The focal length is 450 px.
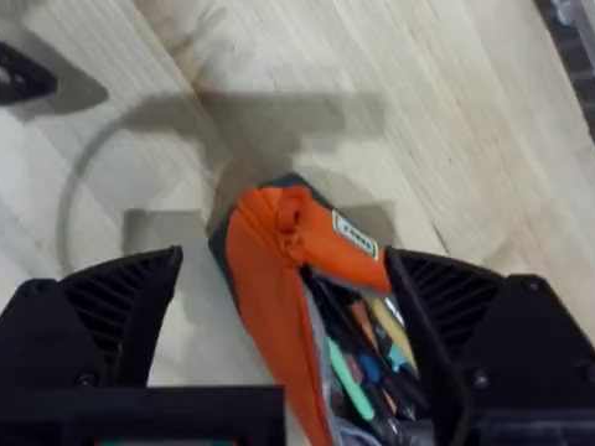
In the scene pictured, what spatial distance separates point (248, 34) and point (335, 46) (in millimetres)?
57

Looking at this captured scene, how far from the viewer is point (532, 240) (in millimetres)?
356

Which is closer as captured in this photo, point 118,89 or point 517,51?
point 118,89

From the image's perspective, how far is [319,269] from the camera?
0.230 m

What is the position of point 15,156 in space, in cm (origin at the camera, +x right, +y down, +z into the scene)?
(-17.3, -4.1, 27.1)

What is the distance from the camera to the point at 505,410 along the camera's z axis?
0.103 metres

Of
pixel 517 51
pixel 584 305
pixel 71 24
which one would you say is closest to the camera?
pixel 71 24

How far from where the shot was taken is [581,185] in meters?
0.353

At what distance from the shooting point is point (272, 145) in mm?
300

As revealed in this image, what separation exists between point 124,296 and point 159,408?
0.202 feet

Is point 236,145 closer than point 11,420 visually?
No

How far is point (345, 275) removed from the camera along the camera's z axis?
9.05 inches

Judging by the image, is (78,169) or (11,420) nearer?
(11,420)

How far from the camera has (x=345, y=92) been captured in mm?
302

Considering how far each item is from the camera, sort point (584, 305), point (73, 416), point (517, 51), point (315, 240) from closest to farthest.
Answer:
point (73, 416) → point (315, 240) → point (517, 51) → point (584, 305)

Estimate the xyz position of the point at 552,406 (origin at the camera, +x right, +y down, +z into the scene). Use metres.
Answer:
(0.056, 0.041, 0.104)

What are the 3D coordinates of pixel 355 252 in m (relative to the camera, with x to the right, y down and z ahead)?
(0.032, 0.016, 0.258)

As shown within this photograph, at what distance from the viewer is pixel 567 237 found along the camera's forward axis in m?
0.361

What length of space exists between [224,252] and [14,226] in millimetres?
134

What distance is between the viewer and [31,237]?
0.283 metres

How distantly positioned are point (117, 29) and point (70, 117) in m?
0.061

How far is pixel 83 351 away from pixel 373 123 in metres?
0.245
